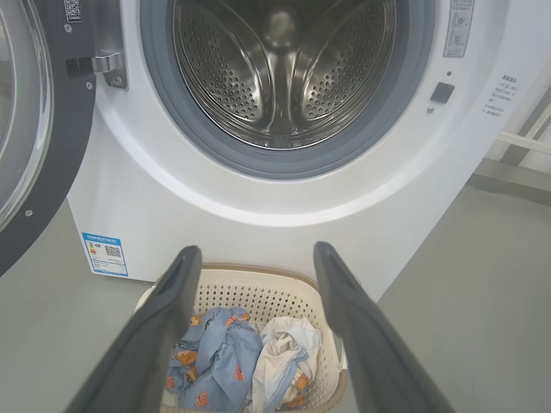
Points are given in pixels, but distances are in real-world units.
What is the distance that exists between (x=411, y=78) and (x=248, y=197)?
0.263 meters

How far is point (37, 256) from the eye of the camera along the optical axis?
0.559 m

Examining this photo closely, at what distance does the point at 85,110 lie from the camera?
11.00 inches

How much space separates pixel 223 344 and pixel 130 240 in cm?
23.2

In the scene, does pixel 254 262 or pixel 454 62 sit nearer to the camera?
pixel 454 62

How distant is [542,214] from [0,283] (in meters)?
1.691

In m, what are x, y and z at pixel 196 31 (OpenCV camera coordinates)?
(-0.091, -0.201, 0.319)

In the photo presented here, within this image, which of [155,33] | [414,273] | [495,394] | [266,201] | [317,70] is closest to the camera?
[155,33]

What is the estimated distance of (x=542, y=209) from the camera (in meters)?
1.157

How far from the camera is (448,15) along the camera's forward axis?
290mm

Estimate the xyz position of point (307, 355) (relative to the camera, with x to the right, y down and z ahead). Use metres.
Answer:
(0.047, 0.217, 0.423)

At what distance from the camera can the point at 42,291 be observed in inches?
20.10

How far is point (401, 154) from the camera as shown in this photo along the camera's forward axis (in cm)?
39.2

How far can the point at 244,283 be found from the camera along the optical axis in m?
0.513

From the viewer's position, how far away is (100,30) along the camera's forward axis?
27.1cm

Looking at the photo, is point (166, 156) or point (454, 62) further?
point (166, 156)

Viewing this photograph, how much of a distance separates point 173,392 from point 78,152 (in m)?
0.359

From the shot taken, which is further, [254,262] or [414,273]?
[414,273]

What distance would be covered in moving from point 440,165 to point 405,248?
163 mm

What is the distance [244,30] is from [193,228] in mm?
290

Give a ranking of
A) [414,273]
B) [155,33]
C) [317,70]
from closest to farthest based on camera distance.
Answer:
[155,33]
[317,70]
[414,273]

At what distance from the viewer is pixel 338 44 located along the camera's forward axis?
0.338 metres

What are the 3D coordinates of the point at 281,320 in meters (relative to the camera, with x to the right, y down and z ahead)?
(0.010, 0.186, 0.472)
